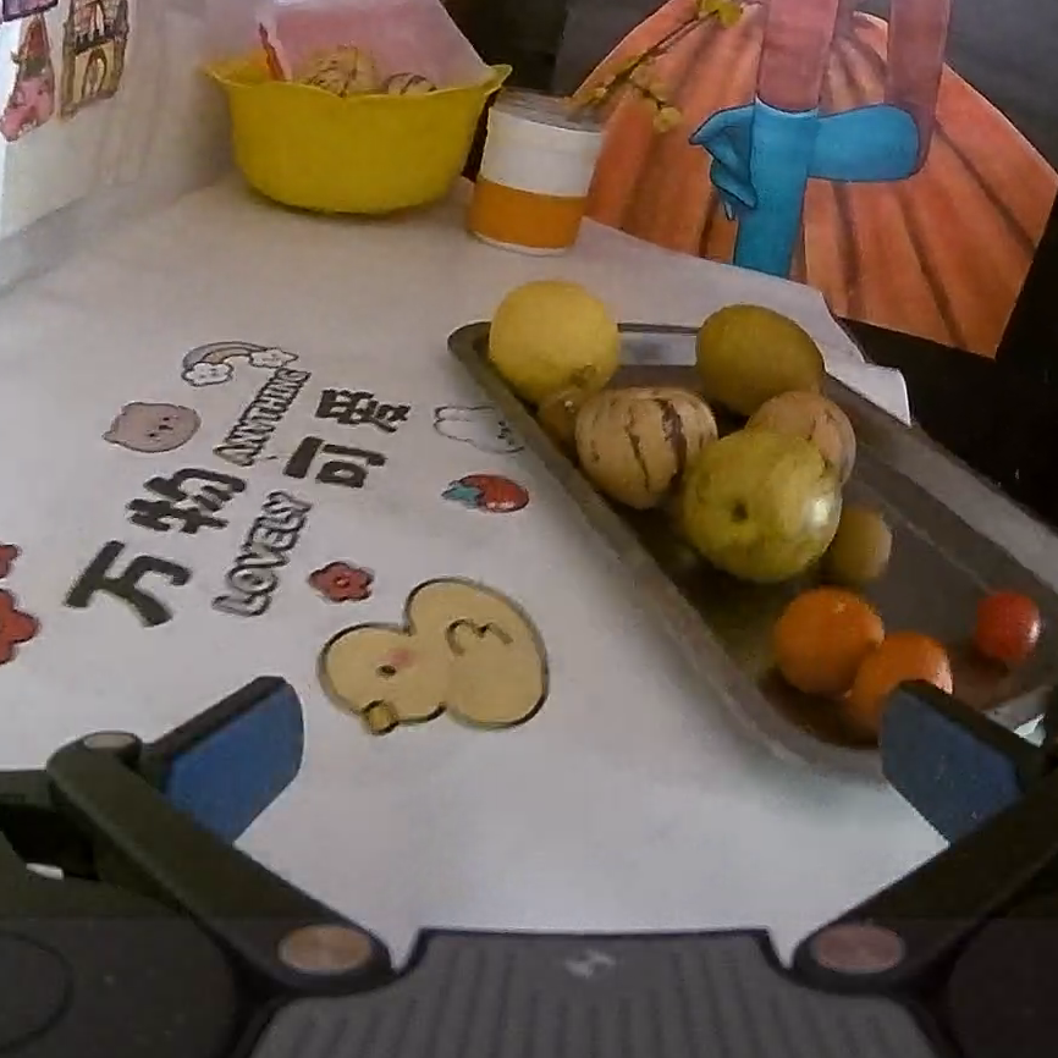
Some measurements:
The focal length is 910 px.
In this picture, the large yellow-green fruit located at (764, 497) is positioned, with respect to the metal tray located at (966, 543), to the left.
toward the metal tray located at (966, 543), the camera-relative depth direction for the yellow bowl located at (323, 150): closer
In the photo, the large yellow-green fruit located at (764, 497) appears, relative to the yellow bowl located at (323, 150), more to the right.
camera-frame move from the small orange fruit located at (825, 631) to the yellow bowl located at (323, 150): 23.8 centimeters left, 24.9 centimeters up and 28.6 centimeters forward
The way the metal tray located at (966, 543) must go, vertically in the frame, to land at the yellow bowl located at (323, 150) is up.
